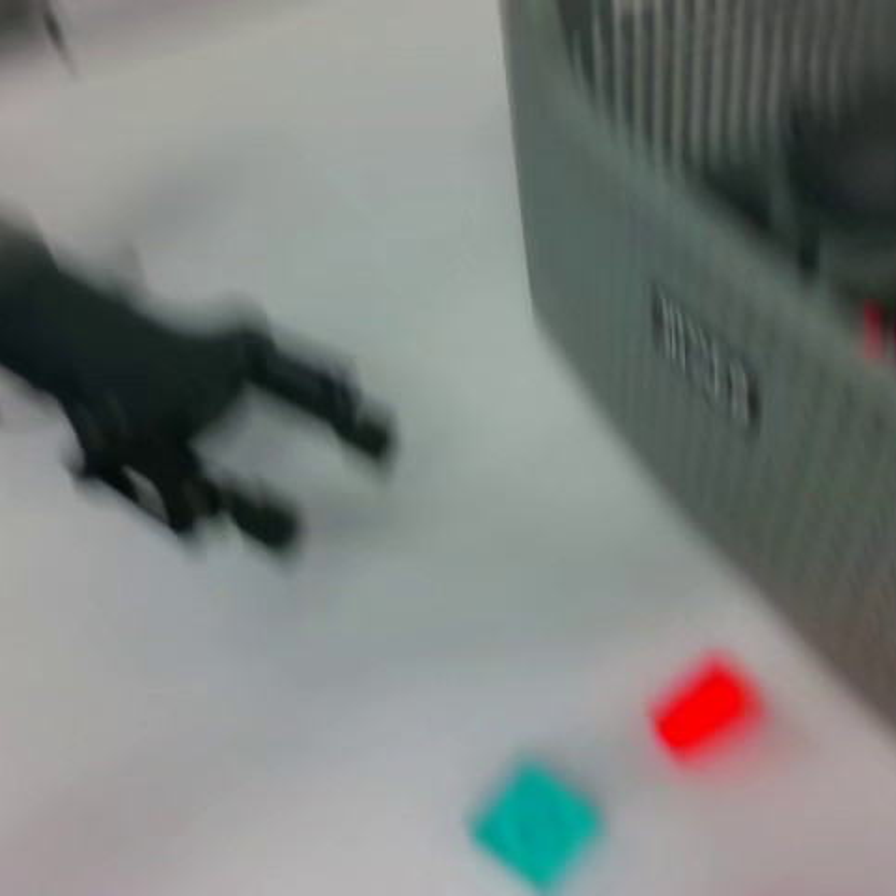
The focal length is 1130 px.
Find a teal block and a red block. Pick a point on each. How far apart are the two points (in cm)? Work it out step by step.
Teal block: pixel (538, 824), depth ≈ 34.9 cm
Red block: pixel (704, 706), depth ≈ 36.4 cm
Offset across the image ≈ 6.4 cm
Depth offset = 36.4 - 34.9 = 1.5 cm
Straight-line distance = sqrt(offset across the image^2 + depth offset^2) = sqrt(6.4^2 + 1.5^2) = 6.6 cm
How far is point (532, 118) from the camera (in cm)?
37.8
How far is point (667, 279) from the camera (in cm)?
34.0
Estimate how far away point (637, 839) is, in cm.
34.5
